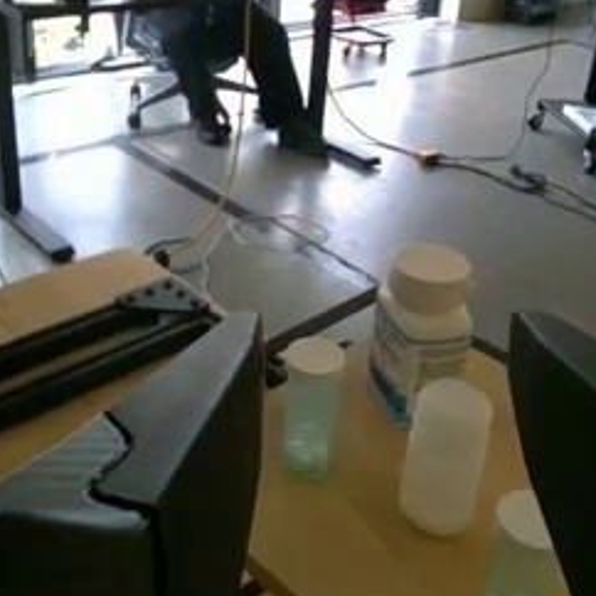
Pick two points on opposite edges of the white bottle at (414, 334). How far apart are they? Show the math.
Real span ≈ 4.8 cm
Edge pixels: (375, 334), (471, 334)
Apparent span = 471 - 375 = 96 px
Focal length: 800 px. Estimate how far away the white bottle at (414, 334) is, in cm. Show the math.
Distance from the camera = focal length × real span / apparent span = 800 × 4.8 / 96 = 40.0 cm
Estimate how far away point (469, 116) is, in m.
3.976
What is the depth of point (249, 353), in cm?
9.1
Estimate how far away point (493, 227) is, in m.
2.912
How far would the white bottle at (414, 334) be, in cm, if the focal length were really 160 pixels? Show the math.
Distance from the camera = focal length × real span / apparent span = 160 × 4.8 / 96 = 8.0 cm
